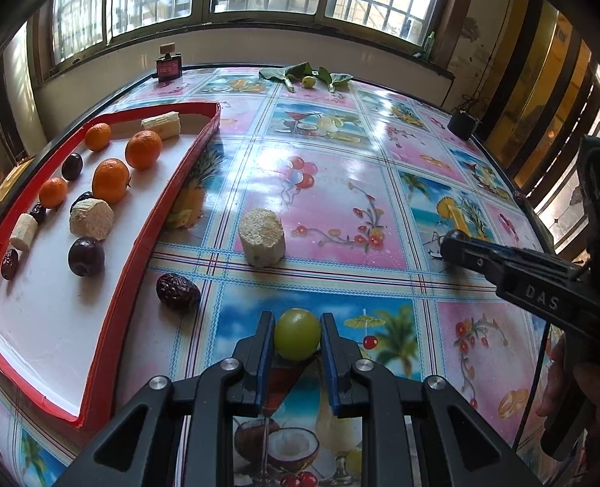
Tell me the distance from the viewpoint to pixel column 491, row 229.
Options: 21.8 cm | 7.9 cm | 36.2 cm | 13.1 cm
21.8 cm
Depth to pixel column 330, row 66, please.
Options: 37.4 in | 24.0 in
37.4 in
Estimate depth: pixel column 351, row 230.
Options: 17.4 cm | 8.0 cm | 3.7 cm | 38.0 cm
17.4 cm
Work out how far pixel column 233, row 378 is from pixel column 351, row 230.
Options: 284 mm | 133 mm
133 mm
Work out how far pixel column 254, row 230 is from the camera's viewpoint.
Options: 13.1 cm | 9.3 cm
13.1 cm
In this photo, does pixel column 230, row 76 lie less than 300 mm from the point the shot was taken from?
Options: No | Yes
No
